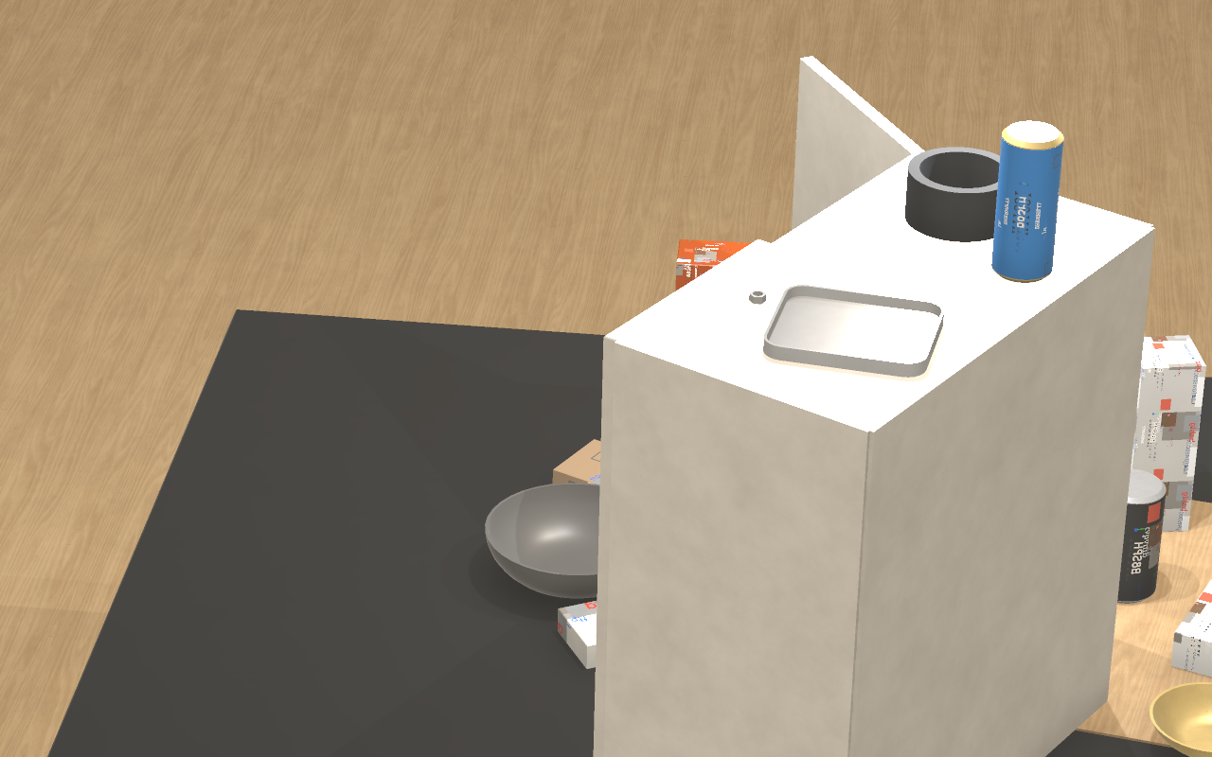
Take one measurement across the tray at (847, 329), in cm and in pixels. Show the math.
Actual size ≈ 14.1 cm
Opposite edges: (772, 319), (936, 341)
Apparent size = √((936 − 772)² + (341 − 319)²) = 165 px
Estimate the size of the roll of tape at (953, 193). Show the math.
Actual size ≈ 8.2 cm
Opposite edges: (906, 190), (996, 197)
Apparent size = √((996 − 906)² + (197 − 190)²) = 90 px
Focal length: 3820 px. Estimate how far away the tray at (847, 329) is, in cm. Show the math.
Distance from the camera = focal length × actual size ÷ apparent size = 3820 × 14.1 ÷ 165 = 326.4 cm
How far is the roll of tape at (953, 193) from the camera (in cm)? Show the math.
Distance from the camera = focal length × actual size ÷ apparent size = 3820 × 8.2 ÷ 90 = 348.0 cm
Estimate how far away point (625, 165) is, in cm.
628.4
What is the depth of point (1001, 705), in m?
3.454
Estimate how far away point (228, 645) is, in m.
3.717
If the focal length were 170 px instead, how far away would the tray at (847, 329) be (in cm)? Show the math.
Distance from the camera = focal length × actual size ÷ apparent size = 170 × 14.1 ÷ 165 = 14.5 cm
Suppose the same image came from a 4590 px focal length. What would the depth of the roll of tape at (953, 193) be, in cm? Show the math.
Distance from the camera = focal length × actual size ÷ apparent size = 4590 × 8.2 ÷ 90 = 418.2 cm
